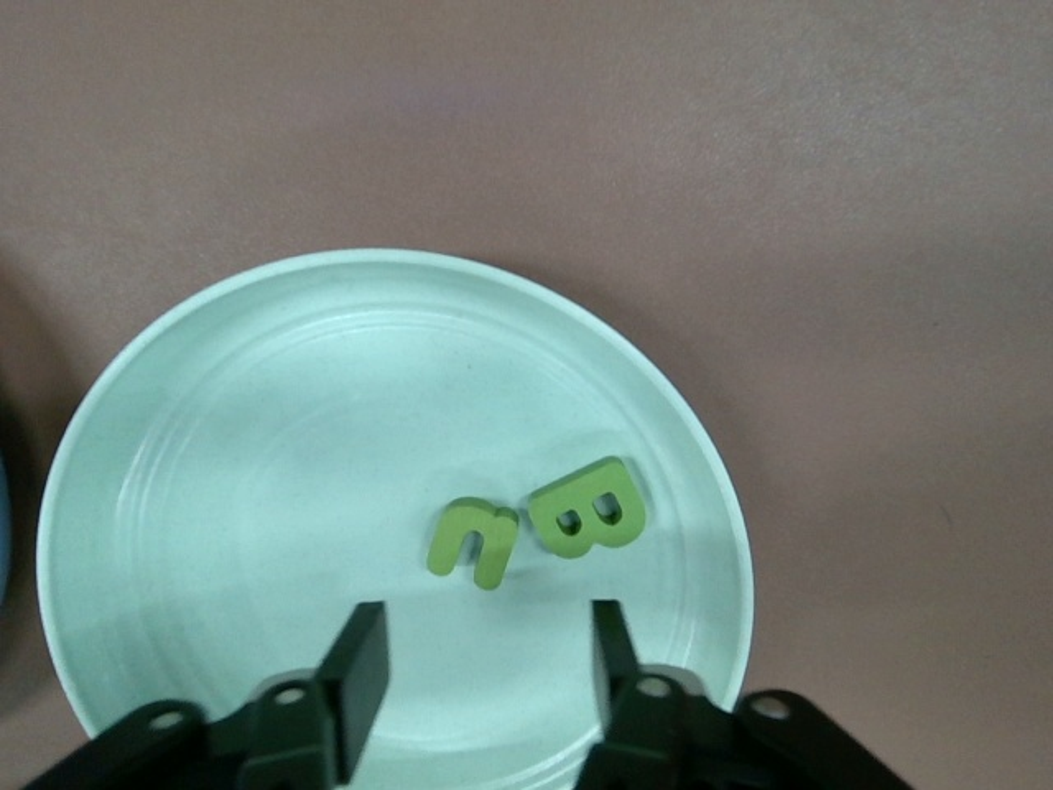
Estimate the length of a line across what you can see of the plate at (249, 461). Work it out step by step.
Physical size: about 18.9 cm
Edges: (40, 520), (742, 520)
Size in pixels = 742 - 40 = 702 px
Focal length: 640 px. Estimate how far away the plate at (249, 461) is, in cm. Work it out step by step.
Depth = focal length * physical size / size in pixels = 640 * 18.9 / 702 = 17.2 cm
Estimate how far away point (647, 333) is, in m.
0.185
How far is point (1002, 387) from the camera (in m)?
0.185
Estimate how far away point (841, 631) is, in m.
0.201
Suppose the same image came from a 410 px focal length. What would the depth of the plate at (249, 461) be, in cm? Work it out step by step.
Depth = focal length * physical size / size in pixels = 410 * 18.9 / 702 = 11.0 cm
